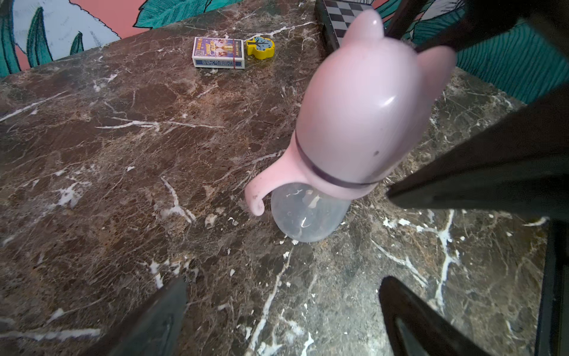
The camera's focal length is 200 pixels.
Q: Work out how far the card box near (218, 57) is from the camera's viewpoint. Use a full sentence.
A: The card box near (218, 57) is at a depth of 34.7 cm.
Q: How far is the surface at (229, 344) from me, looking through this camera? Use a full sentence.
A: Seen from the camera, the surface at (229, 344) lies at a depth of 17.9 cm.
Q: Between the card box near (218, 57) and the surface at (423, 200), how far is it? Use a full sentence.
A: A straight line from the surface at (423, 200) to the card box near (218, 57) would be 36.8 cm long.
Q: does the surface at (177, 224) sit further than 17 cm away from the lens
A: Yes
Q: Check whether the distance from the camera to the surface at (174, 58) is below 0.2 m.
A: No
